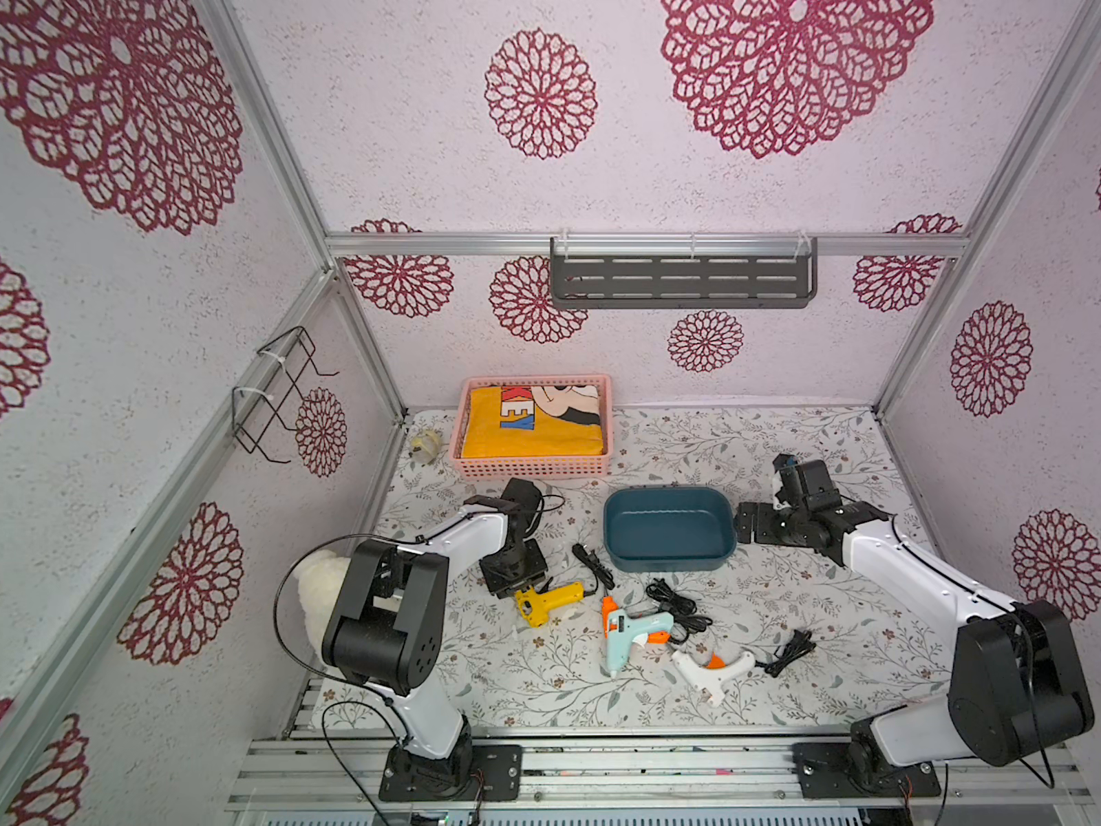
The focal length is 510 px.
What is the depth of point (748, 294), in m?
0.964
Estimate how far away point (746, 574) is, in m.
0.968
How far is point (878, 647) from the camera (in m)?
0.879
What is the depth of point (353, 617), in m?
0.485
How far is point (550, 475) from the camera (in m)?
1.097
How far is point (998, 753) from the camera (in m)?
0.441
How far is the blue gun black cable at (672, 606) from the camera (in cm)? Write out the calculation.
Actual size ≈ 11.6 cm
Edge pixels: (650, 581), (693, 632)
Size in the image = √((693 - 650)² + (632 - 581)²) = 67 px
Distance from the camera = focal length × actual size / size in the image = 510 × 11.6 / 67 = 88.3 cm
